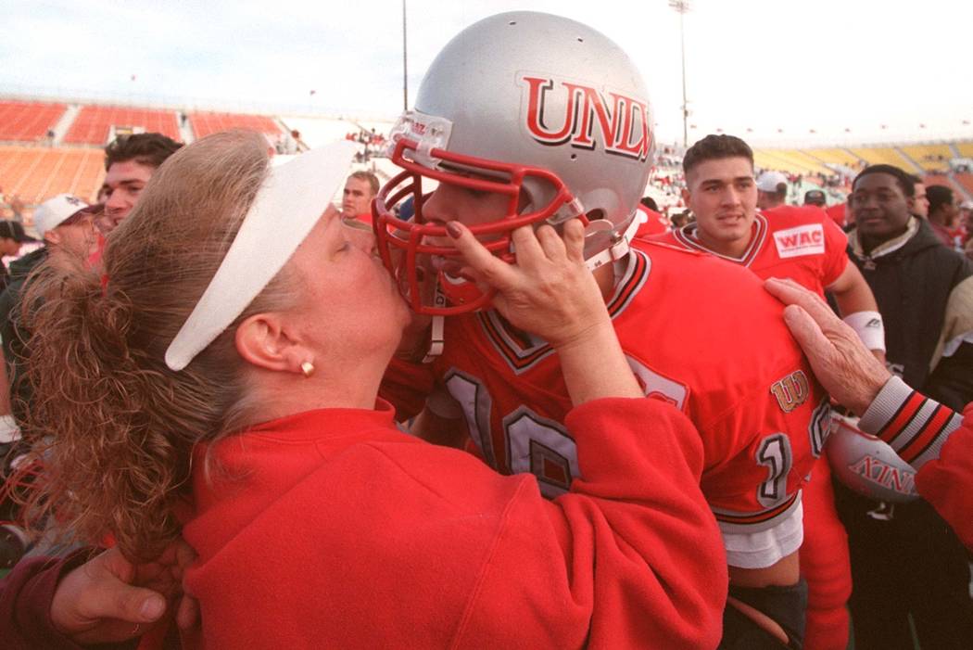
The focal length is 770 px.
Q1. Compared with the point at (526, 390), is the point at (225, 403) farther from the camera? Return a boolean.
A1. False

Q2. For the point at (512, 393) and the point at (315, 426), whose distance to the camera is larger? Reply in plain English.
A2. The point at (512, 393), I'd say.

Q3. Find the distance between the red football jersey seen at (675, 361) and the camera. (Unit: m) Reply in plain English.
A3. I'd say 0.738 m.

Q4. What is the distance between the camera and the silver football helmet seen at (519, 146) (m)? Reply in plain English.
A4. The depth is 0.735 m.

Q5. What's the length of the vector from the silver football helmet seen at (519, 146) to the point at (512, 393) (m)? Reply in plain English.
A5. I get 0.260 m.

Q6. how far is the point at (526, 390) from the red football jersey seen at (675, 361) in real life
(Unit: m) Reply in plain English.
A6. 0.155 m

